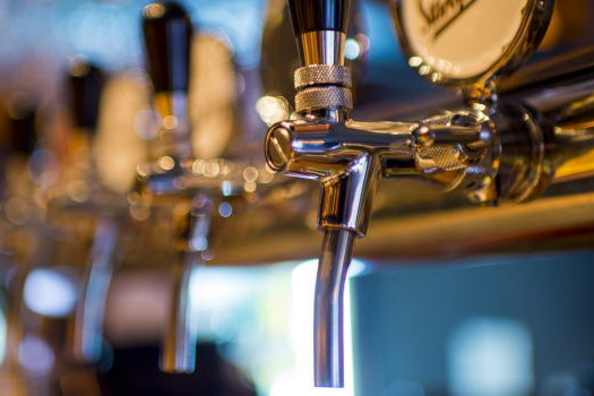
need width of the metal shaft seen at [330, 308]
about 0.4 in
need width of the beer tap handle seen at [85, 93]
about 0.8 in
Depth-wise, which is further back, the blurred tap seen at [93, 209] or the knurled metal collar seen at [324, 97]?
the blurred tap
depth from camera for the metal shaft seen at [330, 308]
about 19.0 in
